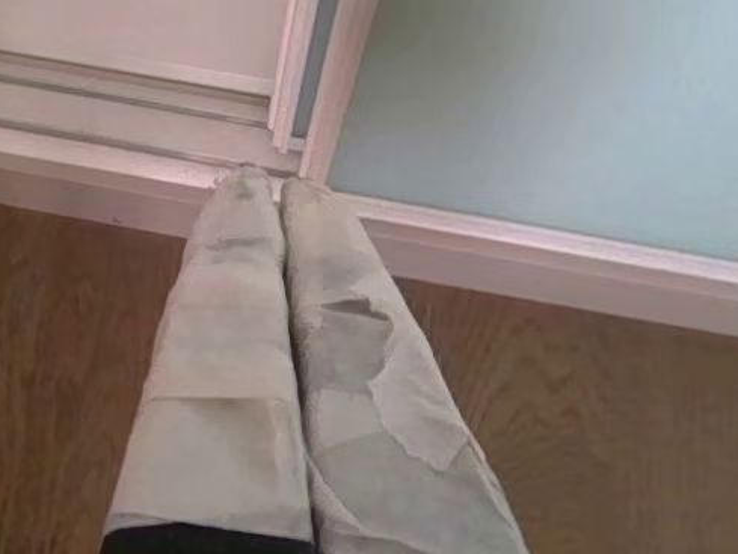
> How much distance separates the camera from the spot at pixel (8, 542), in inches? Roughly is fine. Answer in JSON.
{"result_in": 25}
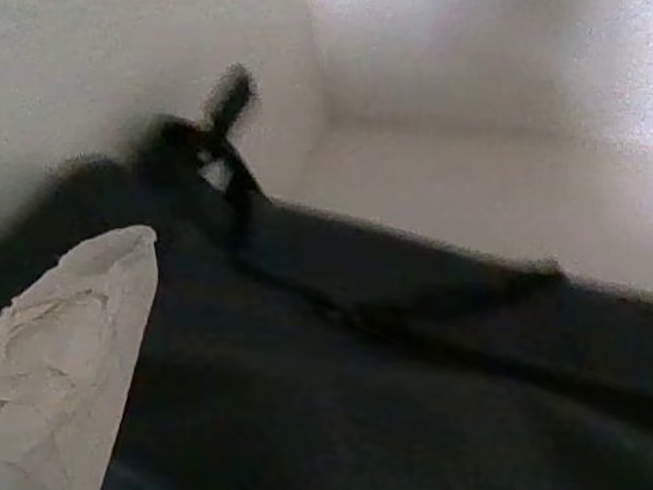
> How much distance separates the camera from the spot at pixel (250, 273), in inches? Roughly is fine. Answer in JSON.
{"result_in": 13}
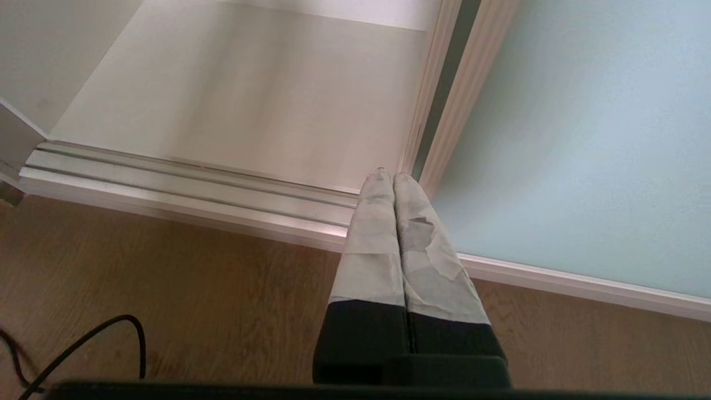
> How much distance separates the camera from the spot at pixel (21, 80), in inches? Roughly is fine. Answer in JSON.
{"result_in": 25}
